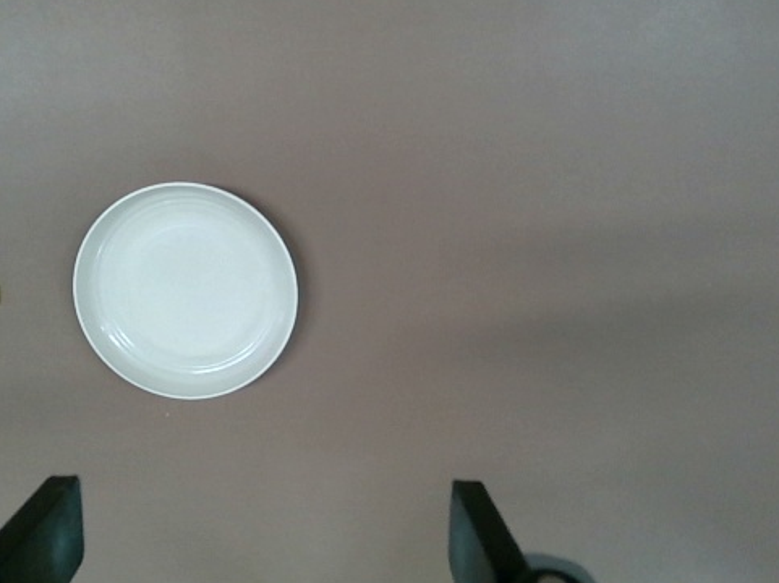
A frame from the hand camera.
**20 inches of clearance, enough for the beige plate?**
yes

